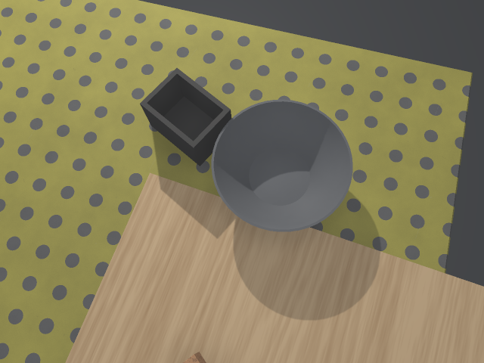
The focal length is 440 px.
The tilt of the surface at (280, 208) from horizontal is 43°.
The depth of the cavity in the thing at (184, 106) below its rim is 5 cm.
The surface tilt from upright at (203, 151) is 0°.
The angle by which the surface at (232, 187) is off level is 50°.
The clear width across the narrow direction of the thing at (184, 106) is 5 cm.
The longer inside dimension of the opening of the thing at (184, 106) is 7 cm.
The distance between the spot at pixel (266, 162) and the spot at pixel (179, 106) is 13 cm.
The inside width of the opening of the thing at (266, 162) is 14 cm.
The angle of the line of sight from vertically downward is 18°.
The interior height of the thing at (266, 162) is 4 cm.
